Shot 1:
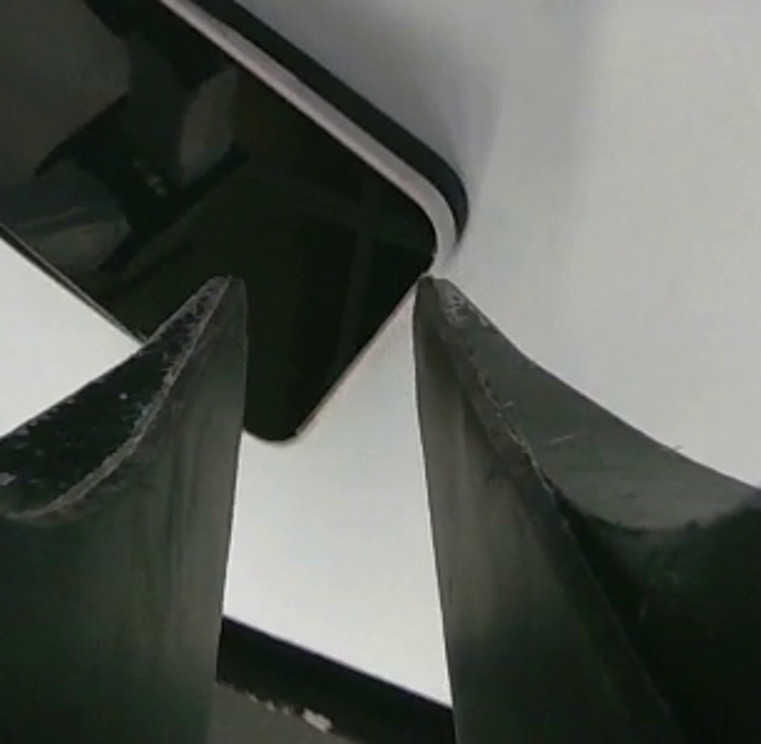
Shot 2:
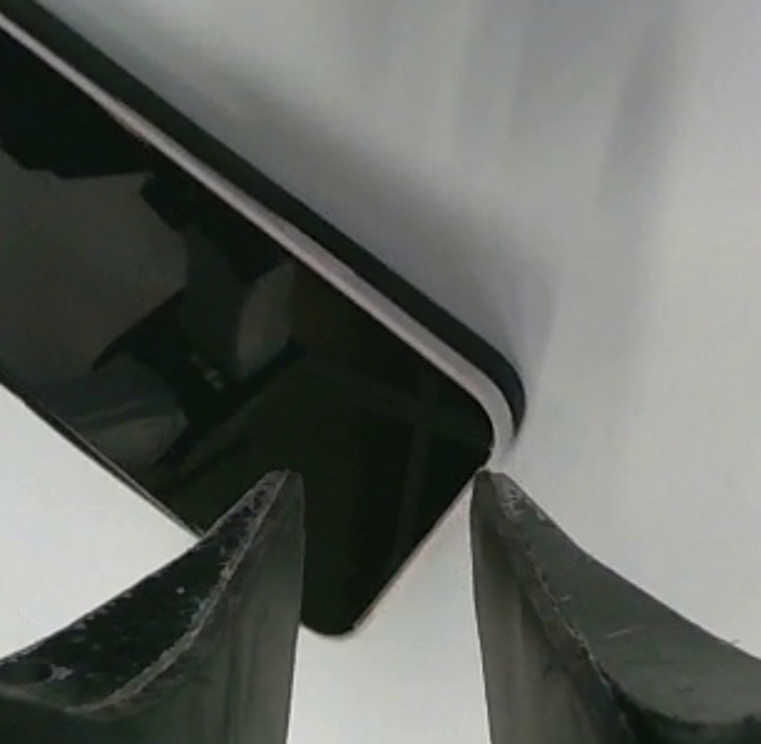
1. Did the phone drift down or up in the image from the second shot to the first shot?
up
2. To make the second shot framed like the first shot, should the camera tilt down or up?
down
